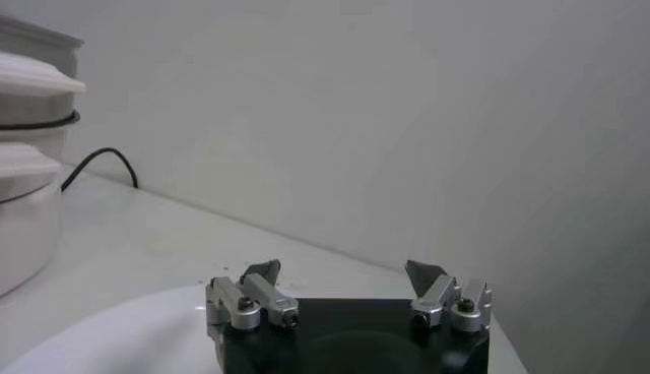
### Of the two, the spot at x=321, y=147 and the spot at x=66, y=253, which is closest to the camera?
The spot at x=66, y=253.

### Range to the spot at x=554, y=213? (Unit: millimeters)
483 mm.

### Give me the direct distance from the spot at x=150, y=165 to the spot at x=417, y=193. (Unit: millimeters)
458 mm.

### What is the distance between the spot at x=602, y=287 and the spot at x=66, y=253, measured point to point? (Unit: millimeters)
715 mm.

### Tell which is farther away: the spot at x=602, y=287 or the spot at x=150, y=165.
The spot at x=150, y=165.

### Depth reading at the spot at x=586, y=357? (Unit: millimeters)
521 mm.

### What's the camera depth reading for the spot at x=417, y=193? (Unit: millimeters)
512 mm.

